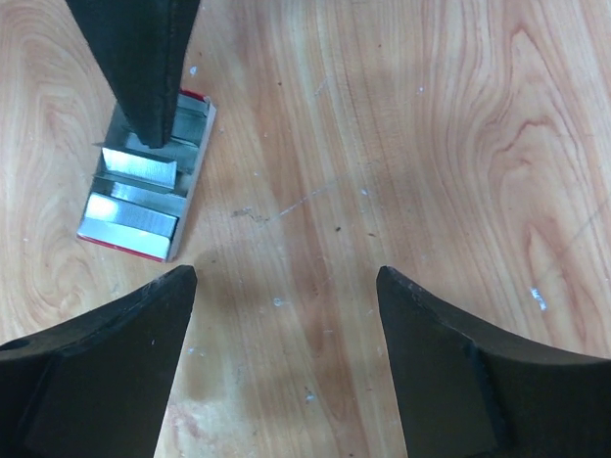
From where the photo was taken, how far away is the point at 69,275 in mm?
157

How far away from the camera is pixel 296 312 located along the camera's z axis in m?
0.153

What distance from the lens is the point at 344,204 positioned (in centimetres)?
15.6

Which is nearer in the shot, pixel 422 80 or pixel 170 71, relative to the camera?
pixel 170 71

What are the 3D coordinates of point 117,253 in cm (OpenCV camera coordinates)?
(-7.9, 1.0, 15.7)

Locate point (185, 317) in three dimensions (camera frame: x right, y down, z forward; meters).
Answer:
(-0.045, 0.033, 0.141)

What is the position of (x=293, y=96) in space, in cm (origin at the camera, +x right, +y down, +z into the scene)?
(-0.5, -5.6, 16.0)

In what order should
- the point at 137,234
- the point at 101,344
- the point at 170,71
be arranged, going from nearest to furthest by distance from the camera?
1. the point at 101,344
2. the point at 170,71
3. the point at 137,234

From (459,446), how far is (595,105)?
0.151 meters

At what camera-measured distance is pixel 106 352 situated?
8.3 centimetres

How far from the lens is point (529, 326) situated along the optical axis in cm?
15.1

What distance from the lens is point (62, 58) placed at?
164mm

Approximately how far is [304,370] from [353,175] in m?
0.081

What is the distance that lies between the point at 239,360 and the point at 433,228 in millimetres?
94

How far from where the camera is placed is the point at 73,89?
0.533ft

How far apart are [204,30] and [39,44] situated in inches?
2.90

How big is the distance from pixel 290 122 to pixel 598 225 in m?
0.131

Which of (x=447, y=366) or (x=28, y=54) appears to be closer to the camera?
(x=447, y=366)

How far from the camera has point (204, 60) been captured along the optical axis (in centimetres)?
16.2

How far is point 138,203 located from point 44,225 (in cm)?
4.7

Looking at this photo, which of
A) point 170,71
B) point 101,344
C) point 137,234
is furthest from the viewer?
point 137,234

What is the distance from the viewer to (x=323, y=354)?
5.98 inches

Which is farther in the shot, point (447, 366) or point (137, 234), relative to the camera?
point (137, 234)
